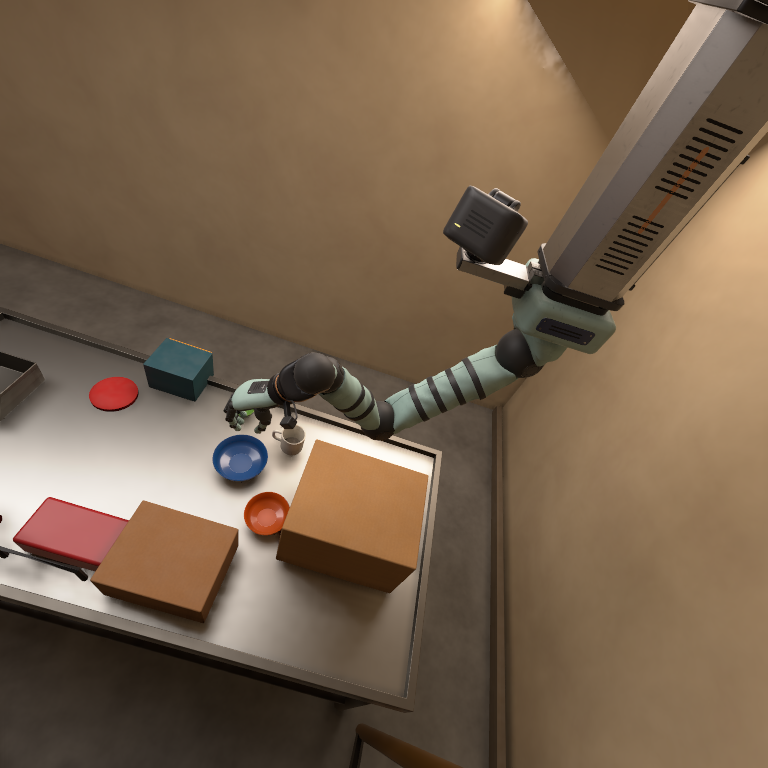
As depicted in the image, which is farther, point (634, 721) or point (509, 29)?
point (509, 29)

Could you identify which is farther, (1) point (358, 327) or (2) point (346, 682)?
(1) point (358, 327)

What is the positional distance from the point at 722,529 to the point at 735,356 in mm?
548

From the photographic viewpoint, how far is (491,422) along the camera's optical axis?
3.05 metres

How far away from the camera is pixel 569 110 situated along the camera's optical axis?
5.676 feet

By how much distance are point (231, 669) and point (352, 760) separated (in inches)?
21.11

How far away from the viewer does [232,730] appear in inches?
63.04

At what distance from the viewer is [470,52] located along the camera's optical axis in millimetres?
1657

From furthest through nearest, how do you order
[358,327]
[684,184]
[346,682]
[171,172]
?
[358,327], [171,172], [346,682], [684,184]

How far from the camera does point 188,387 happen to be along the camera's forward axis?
4.843 ft

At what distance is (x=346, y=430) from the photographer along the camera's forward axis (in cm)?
163.7

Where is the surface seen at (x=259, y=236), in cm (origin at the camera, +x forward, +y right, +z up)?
(244.8, -75.4, 89.3)

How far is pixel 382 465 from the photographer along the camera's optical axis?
4.181ft

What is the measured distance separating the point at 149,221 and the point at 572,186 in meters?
2.44

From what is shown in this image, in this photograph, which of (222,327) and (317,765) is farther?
(222,327)

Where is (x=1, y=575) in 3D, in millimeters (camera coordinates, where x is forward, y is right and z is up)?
(1058, -1001, -501)

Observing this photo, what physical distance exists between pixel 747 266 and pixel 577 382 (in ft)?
3.00

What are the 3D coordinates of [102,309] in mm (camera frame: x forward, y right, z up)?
(2754, -1917, 507)

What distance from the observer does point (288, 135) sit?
2.01 m

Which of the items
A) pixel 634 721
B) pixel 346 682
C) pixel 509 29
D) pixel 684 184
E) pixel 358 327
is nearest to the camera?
pixel 684 184

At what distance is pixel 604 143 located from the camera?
1.79 meters

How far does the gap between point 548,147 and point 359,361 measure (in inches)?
69.71

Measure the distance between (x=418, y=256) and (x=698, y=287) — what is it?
1333 millimetres
